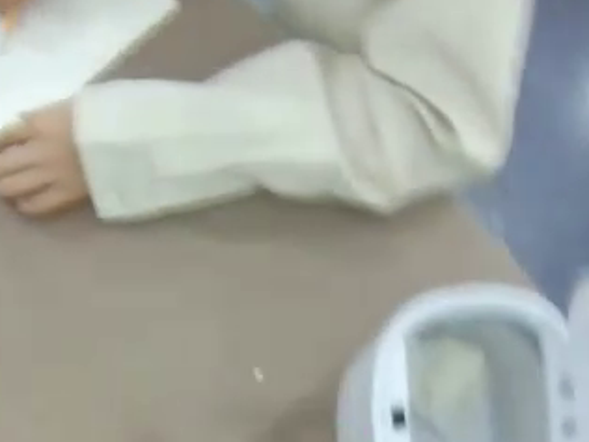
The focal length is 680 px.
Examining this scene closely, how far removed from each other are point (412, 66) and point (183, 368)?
0.896 feet

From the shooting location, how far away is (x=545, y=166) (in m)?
1.57

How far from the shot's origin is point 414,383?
461 millimetres

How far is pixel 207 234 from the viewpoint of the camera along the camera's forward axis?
512 mm

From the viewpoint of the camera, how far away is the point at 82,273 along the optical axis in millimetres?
494

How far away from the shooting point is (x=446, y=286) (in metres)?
0.52

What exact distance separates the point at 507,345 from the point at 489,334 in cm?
1.5

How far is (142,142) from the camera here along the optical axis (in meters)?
0.47

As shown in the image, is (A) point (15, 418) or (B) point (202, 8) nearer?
(A) point (15, 418)

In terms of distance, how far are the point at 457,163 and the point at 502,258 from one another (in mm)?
92

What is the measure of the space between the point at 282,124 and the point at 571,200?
1.28m

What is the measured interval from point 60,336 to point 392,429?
26.2 centimetres

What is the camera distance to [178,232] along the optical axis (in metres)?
0.51

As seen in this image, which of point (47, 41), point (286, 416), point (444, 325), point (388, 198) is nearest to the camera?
point (444, 325)

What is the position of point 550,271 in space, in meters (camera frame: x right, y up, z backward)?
(0.593, -0.099, -1.487)

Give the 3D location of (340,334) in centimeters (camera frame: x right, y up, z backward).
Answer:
(3.5, -8.3, -49.6)

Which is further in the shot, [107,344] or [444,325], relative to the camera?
[107,344]

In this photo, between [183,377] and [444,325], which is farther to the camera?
[183,377]

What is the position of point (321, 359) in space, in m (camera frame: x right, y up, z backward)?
(0.021, -0.100, -0.489)

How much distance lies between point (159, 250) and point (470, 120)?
250mm

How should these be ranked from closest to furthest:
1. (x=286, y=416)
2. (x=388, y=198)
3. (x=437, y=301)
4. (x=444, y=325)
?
(x=437, y=301)
(x=444, y=325)
(x=286, y=416)
(x=388, y=198)

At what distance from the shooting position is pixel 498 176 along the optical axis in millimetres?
1548

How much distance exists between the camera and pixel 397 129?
1.585 feet
